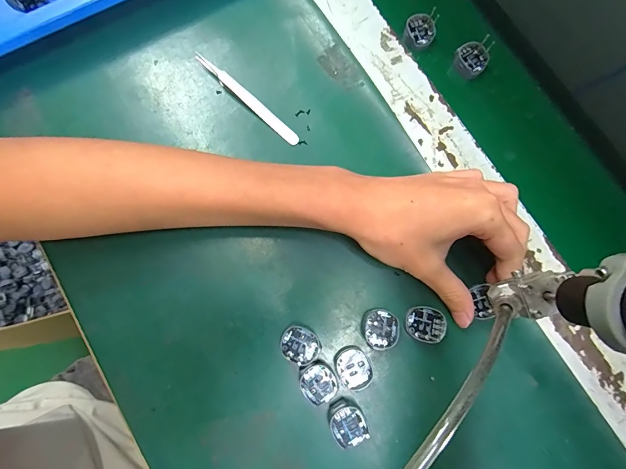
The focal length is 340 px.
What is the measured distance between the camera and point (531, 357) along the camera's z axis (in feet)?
0.816

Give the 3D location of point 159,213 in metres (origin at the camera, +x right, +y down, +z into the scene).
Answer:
(-0.100, -0.014, 0.219)

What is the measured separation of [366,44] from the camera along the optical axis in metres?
0.297

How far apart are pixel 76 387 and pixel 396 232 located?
42.5 centimetres

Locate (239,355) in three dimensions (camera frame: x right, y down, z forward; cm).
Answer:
(-5.4, 8.9, 24.9)

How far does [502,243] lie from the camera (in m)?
0.217

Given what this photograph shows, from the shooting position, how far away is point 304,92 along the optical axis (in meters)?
0.283

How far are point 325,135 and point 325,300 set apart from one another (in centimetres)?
13.6

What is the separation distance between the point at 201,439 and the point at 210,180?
0.593ft

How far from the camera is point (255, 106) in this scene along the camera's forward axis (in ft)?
0.906

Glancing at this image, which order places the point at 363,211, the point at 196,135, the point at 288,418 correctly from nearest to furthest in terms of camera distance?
the point at 363,211
the point at 288,418
the point at 196,135

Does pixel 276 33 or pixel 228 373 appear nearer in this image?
pixel 228 373

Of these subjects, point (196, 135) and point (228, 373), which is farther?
point (196, 135)

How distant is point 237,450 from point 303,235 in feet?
0.522

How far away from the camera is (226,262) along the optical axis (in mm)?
261

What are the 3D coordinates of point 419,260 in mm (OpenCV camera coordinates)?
(70, 17, 222)

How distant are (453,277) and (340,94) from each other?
6.86 inches

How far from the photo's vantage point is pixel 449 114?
0.288 m

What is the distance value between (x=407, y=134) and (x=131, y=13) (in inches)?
10.60

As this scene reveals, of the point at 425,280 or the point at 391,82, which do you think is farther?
the point at 391,82

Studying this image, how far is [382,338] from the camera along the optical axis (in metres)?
0.246

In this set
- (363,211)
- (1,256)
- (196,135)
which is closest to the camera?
(363,211)

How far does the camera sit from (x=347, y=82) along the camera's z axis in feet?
0.931
